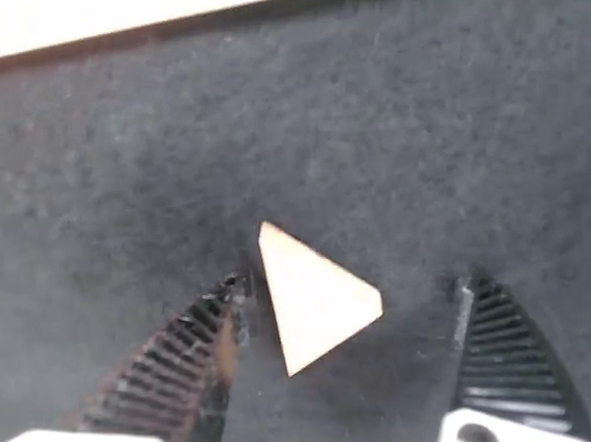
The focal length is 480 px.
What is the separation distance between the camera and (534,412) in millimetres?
80

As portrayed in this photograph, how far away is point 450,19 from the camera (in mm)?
88

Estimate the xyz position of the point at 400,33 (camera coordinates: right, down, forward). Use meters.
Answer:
(0.019, -0.035, 0.089)

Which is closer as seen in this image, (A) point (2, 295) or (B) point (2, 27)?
(B) point (2, 27)

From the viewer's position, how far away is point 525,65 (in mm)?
90

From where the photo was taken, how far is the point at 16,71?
0.100 meters

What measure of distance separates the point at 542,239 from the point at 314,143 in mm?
55

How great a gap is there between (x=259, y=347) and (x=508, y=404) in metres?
0.068

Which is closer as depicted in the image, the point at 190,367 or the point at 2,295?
the point at 190,367

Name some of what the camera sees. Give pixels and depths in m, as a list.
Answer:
- small pale wooden triangle (314, 300): 0.122 m
- fuzzy black cloth (513, 129): 0.096 m

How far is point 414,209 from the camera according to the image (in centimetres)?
10.7

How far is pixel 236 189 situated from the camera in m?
0.108

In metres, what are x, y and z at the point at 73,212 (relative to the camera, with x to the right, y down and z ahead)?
(-0.053, -0.002, 0.115)

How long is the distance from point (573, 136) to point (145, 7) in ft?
0.282

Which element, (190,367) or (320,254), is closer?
(190,367)

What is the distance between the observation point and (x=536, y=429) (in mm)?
75

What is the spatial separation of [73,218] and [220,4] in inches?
2.45

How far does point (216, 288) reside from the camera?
4.65 inches
